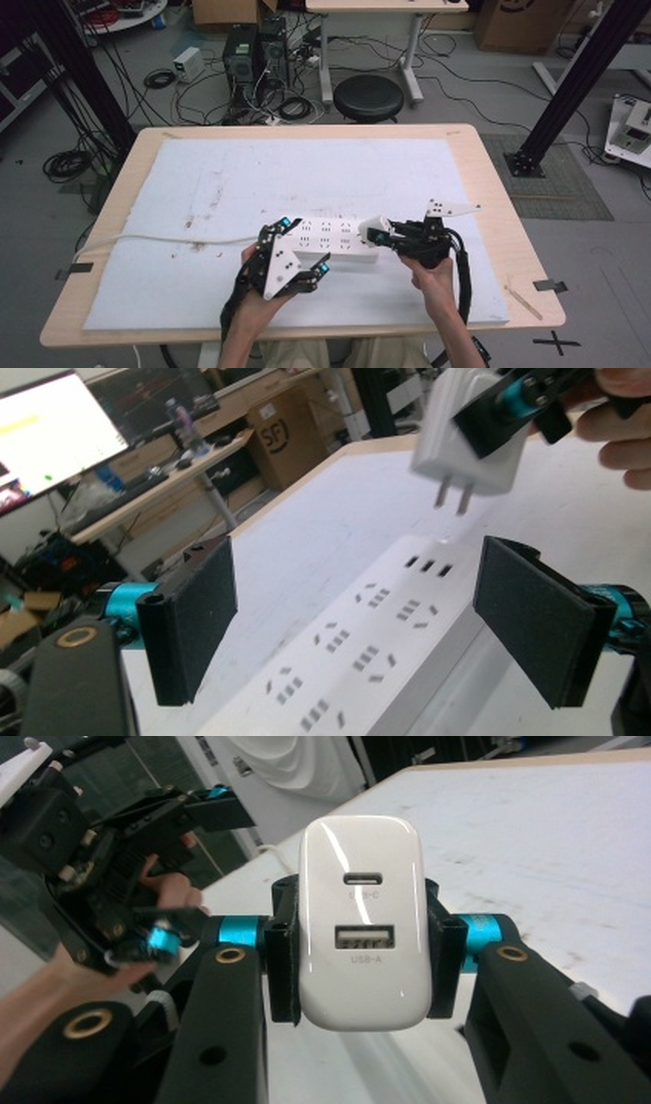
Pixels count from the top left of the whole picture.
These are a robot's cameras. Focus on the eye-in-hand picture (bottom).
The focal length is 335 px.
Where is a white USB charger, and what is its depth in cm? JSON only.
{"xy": [361, 926], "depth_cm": 9.2}
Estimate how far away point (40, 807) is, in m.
0.179
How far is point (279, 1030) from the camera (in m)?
0.246
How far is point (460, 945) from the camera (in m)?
0.085
